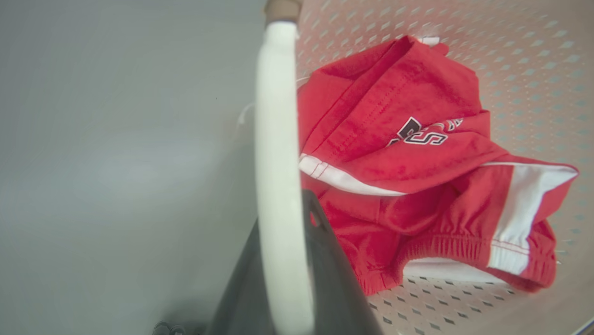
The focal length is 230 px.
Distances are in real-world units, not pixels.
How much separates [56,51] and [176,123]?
0.585 feet

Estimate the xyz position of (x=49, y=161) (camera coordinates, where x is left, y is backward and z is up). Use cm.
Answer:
(33.2, -30.1, 0.8)

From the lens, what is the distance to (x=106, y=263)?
319 mm

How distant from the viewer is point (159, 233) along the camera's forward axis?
1.125 ft

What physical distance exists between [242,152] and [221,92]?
0.098 metres

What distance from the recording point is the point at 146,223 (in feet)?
1.108

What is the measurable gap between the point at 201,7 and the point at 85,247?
388mm

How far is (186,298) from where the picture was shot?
0.350 metres

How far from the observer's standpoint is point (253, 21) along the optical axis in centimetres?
38.3

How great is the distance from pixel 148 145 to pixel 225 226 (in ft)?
0.542

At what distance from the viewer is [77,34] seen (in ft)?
1.027

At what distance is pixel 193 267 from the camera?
1.166 feet

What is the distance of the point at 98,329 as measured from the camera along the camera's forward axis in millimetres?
312

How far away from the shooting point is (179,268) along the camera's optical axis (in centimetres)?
34.9

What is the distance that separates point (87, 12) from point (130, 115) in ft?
0.497

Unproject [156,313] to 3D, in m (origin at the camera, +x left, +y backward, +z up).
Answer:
(0.213, -0.338, -0.221)

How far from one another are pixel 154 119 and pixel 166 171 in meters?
0.077

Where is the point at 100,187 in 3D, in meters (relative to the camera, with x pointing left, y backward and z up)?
(0.275, -0.319, -0.028)
